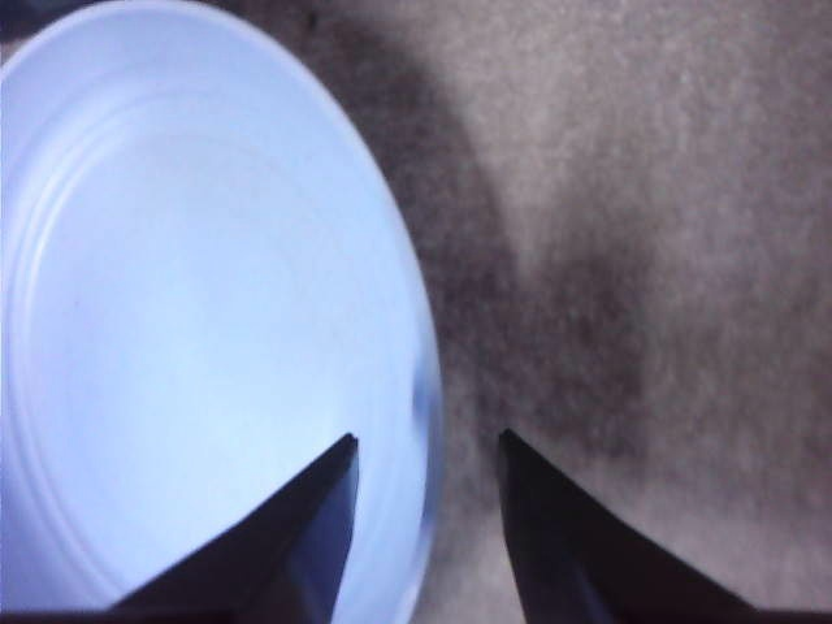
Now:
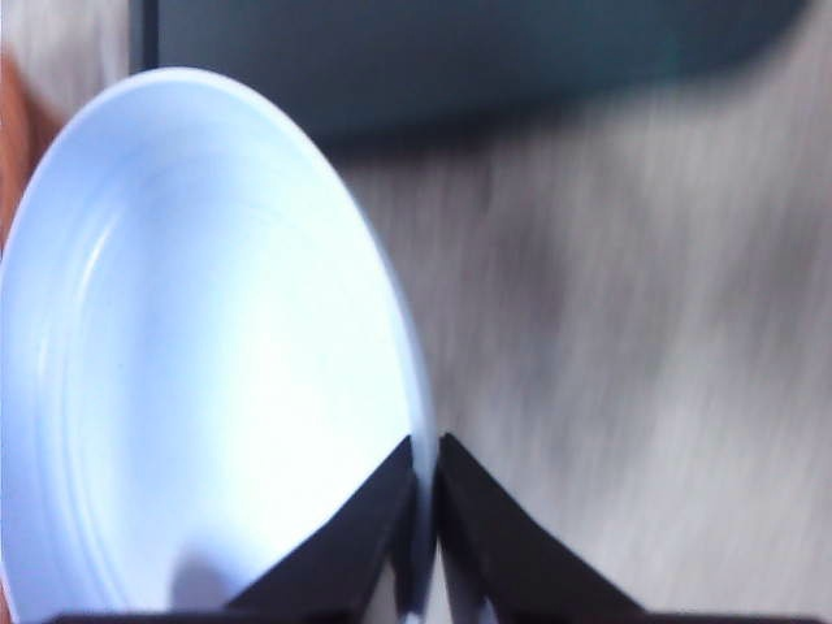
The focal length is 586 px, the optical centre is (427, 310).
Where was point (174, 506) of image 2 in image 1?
out of view
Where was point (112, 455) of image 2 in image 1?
out of view
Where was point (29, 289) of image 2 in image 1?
out of view
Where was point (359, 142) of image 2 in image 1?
out of view
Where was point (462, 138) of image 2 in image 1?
out of view
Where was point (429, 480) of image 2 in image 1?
on the gripper
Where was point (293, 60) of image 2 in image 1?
out of view
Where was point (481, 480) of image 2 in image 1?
on the gripper
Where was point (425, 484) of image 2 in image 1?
on the gripper
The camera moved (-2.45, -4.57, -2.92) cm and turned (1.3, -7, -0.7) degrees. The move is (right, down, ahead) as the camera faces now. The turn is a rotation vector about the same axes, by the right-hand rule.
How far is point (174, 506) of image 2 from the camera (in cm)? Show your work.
Same point in image 1: out of view, so can't triangulate
Depth by eye ≈ 17.9 cm
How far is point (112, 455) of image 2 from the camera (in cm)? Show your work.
Same point in image 1: out of view, so can't triangulate
Depth by eye ≈ 19.6 cm
